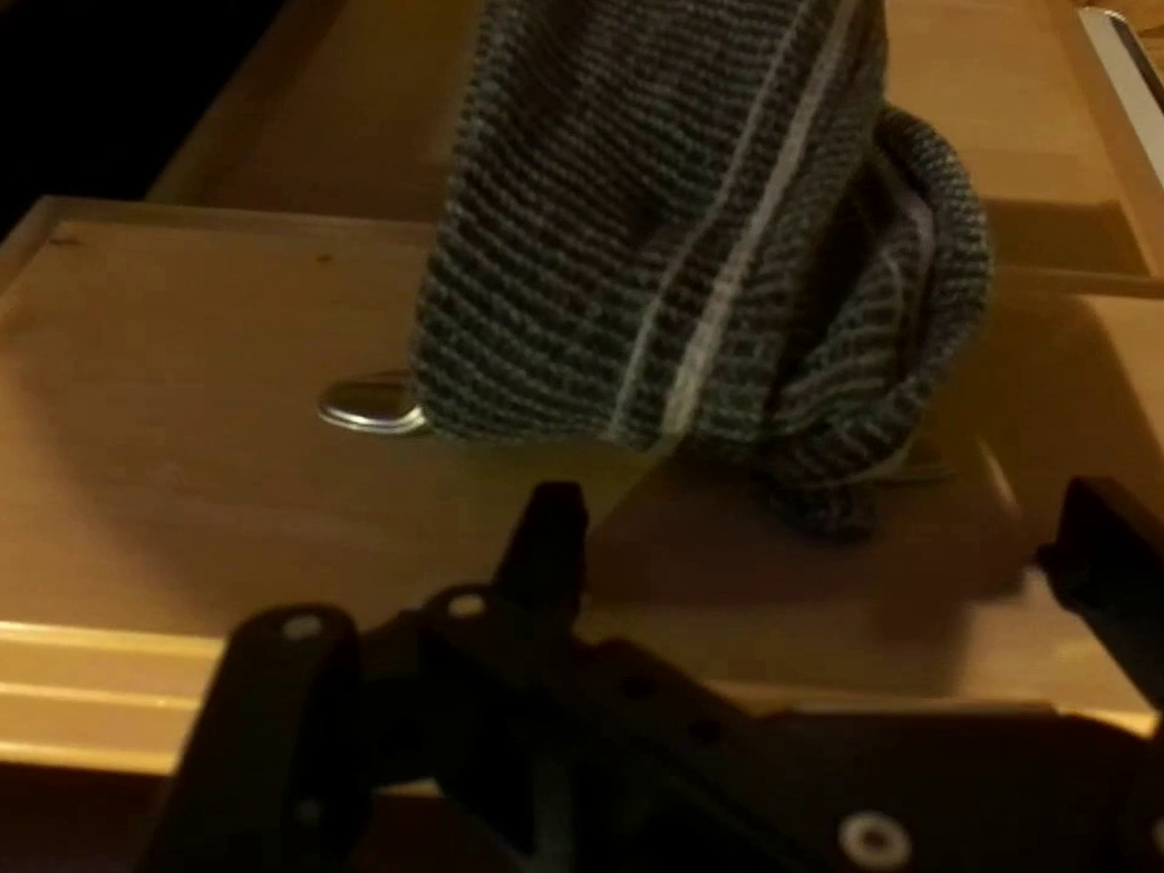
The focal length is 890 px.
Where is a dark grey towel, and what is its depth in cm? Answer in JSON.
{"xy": [662, 244], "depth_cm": 16.1}
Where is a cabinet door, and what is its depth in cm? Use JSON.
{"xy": [1002, 97], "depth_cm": 36.5}
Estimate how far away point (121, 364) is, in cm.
19.2
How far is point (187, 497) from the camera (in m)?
0.169
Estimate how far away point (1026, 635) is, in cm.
15.6
